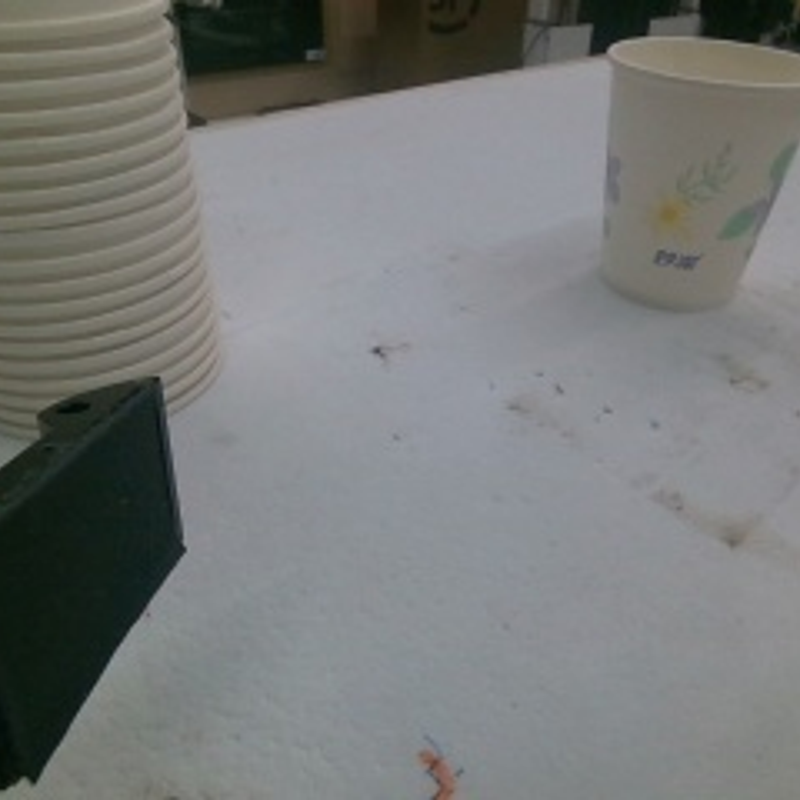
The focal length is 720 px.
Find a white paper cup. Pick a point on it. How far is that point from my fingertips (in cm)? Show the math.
Where the fingertips would meet: at (512, 440), depth: about 11.2 cm
White paper cup: at (715, 98), depth: about 21.5 cm
Forward = object depth - fingertip depth = 21.5 - 11.2 = 10.3 cm
Right of the fingertips: about 7.1 cm
Down from the fingertips: about -9.6 cm
Distance = sqrt(forward^2 + right^2 + down^2) = sqrt(10.3^2 + 7.1^2 + (-9.6)^2) = 15.8 cm
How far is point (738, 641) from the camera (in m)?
0.15
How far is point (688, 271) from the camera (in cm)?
25.6
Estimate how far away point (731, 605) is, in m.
0.15
